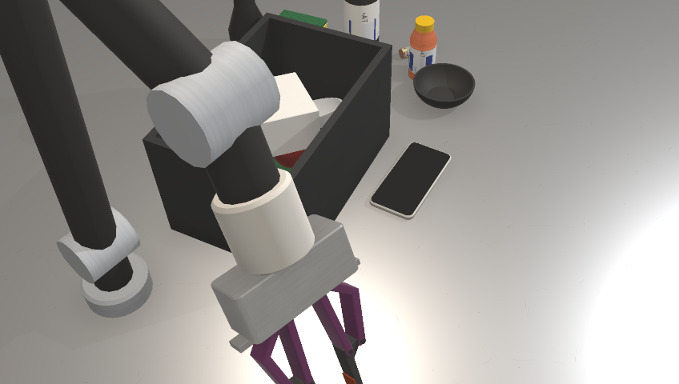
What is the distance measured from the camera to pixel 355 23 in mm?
1160

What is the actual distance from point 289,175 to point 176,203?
42.5cm

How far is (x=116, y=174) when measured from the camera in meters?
1.050

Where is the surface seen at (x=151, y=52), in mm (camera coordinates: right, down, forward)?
(-126, -94, 470)

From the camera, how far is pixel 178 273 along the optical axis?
0.922 m

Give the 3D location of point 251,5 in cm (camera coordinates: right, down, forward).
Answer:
(-12.8, -27.2, 102.0)

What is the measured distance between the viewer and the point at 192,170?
33.28 inches

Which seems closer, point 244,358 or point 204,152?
point 204,152

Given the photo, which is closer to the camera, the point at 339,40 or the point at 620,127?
the point at 339,40

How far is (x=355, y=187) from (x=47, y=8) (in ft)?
1.756

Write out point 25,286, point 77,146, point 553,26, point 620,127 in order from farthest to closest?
point 553,26, point 620,127, point 25,286, point 77,146

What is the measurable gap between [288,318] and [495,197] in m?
0.527

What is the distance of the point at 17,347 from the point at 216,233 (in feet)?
0.906

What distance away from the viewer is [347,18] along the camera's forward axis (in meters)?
1.163

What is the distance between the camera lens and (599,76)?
117.4cm

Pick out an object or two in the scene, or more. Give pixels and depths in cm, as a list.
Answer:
- bottle [422, 45]: 112.4 cm
- phone [410, 181]: 101.2 cm

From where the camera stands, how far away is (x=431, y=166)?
1.031 meters

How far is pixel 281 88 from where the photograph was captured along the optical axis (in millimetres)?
943
